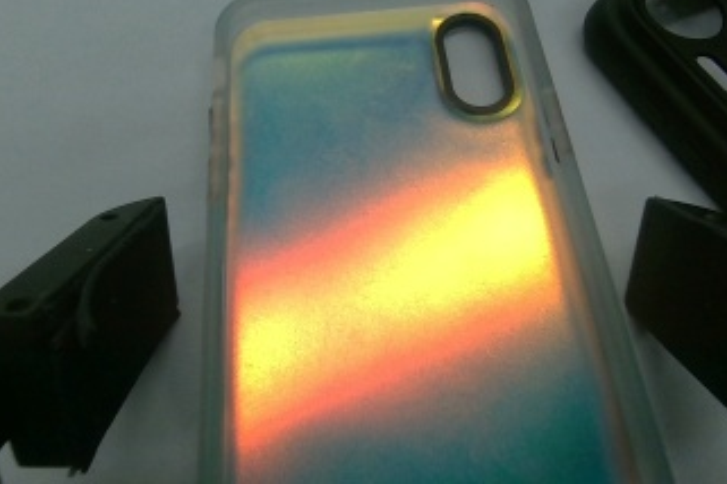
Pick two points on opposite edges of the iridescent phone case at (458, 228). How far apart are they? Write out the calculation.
Physical span ≈ 8.1 cm
Edges: (209, 228), (594, 228)
Span in pixels = 594 − 209 = 385 px
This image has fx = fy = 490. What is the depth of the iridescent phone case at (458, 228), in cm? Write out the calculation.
Depth = focal length × physical span / span in pixels = 490 × 8.1 / 385 = 10.3 cm
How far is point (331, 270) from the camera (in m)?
0.100
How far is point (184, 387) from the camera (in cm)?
9.2
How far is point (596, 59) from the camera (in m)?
0.119
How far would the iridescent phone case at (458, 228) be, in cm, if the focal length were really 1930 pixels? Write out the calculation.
Depth = focal length × physical span / span in pixels = 1930 × 8.1 / 385 = 40.6 cm
